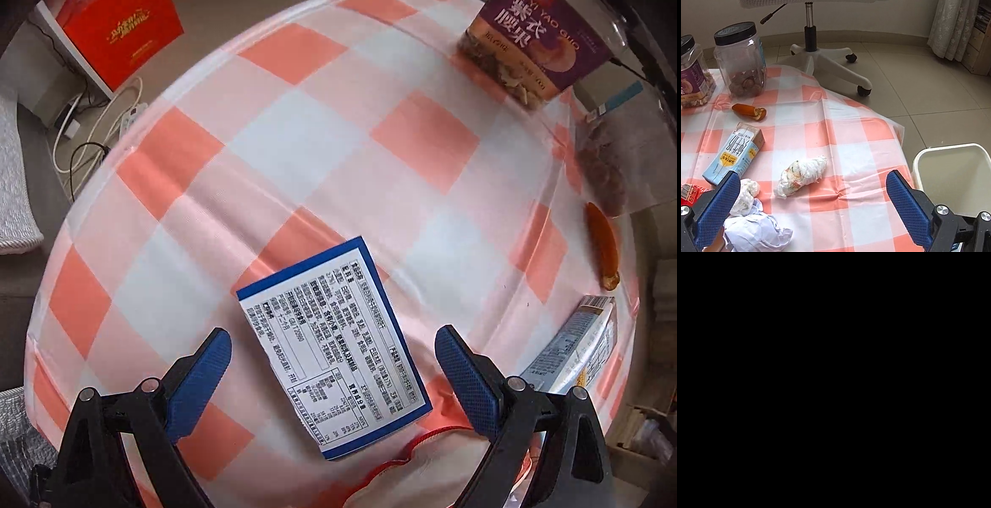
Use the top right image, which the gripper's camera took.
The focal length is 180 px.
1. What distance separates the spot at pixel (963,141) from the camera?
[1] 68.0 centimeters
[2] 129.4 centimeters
1
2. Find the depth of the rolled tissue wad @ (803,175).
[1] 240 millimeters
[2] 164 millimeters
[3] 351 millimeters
1
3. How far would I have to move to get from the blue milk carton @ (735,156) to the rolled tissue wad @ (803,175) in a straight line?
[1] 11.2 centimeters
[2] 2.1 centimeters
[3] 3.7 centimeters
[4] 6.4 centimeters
1
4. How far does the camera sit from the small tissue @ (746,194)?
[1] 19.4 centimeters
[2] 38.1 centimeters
1
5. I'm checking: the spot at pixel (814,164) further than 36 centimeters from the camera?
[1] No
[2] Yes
1
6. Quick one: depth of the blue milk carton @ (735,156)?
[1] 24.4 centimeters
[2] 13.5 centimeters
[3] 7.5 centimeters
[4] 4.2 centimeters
1
